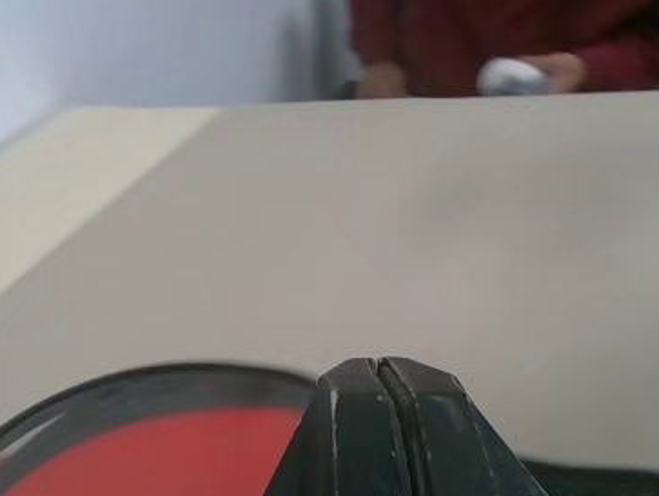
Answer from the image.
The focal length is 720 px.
How much extra distance from the camera does pixel (541, 55) have compared with pixel (255, 395) (millimetres)? No need to be exact. 624
From where the camera stands, is pixel (147, 431) or pixel (354, 391) closer? pixel (354, 391)
What's the distance between pixel (15, 444) and pixel (371, 473) (millimetres)? No need to be exact. 283
Guess how far pixel (371, 473) is from the lens. Measure in millimetres. No need to be exact. 67
Tell me the distance between the camera and pixel (15, 444). Measure in millimetres. No need to be exact. 304
I'd like to know the distance between pixel (541, 55) and pixel (354, 391). Measure in millimetres. No need to be exact. 934
What is the distance between the camera and pixel (525, 73) (millimetres)? No need to be exact. 844
